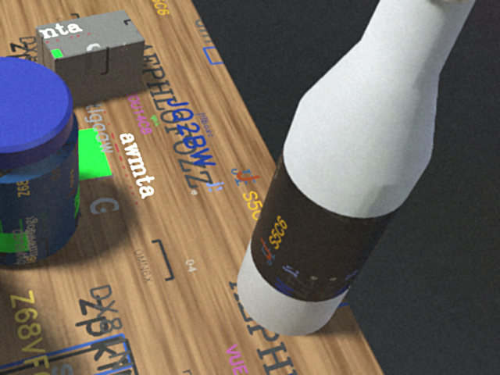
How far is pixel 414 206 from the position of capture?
1.278 m

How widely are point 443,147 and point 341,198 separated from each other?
1197mm

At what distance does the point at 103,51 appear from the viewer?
0.412 metres

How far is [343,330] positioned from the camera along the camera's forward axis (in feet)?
1.225

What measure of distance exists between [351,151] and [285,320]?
13.2 cm

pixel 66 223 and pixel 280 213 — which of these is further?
pixel 66 223

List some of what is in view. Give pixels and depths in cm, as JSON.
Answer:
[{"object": "box", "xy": [94, 55], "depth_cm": 41.1}]

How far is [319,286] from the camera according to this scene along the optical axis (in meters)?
0.322

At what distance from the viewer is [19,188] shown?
0.303 metres

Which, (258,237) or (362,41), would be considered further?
(258,237)

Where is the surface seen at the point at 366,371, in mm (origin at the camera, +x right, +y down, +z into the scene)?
(65, 102, 360)

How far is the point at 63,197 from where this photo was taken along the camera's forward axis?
332mm

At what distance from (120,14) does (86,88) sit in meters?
0.055

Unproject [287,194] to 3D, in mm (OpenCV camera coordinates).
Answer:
(16, 3, 289)

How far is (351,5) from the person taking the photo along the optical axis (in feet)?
5.445

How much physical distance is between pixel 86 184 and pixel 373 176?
20.7 cm

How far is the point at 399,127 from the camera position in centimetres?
24.6
